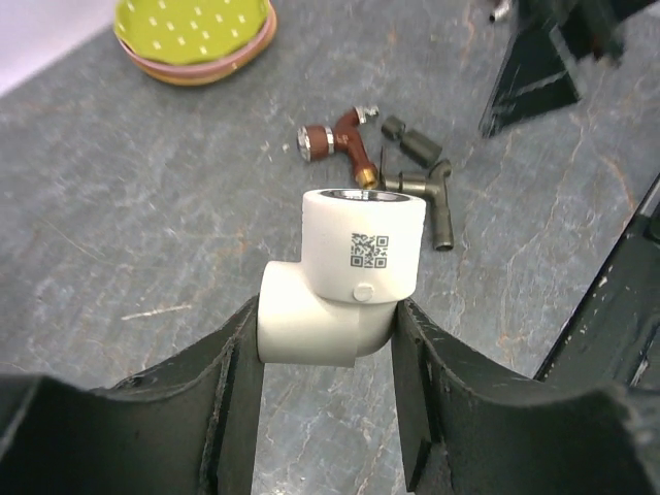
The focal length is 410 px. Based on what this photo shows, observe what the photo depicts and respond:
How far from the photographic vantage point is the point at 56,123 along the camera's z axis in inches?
19.65

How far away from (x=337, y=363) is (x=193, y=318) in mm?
298

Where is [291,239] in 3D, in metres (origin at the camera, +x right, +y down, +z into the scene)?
(-0.047, -0.009, 0.423)

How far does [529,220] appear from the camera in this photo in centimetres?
42.7

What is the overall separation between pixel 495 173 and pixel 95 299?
1.456 ft

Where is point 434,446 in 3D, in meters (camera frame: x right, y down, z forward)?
(0.021, 0.042, 0.085)

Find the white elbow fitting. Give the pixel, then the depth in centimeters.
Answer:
(351, 272), 11.5 centimeters

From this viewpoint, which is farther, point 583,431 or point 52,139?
point 52,139

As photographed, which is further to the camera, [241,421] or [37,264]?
[37,264]

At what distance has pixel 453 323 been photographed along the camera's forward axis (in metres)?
0.38

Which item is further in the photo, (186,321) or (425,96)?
(425,96)

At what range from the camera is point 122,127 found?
0.49 metres

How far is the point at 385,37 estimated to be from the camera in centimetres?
55.1

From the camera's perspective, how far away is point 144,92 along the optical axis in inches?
20.41

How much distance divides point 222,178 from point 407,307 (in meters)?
0.38

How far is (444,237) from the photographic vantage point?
40.4cm

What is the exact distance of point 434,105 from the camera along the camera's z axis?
49.7 cm

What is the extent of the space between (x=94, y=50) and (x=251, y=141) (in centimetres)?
28.7
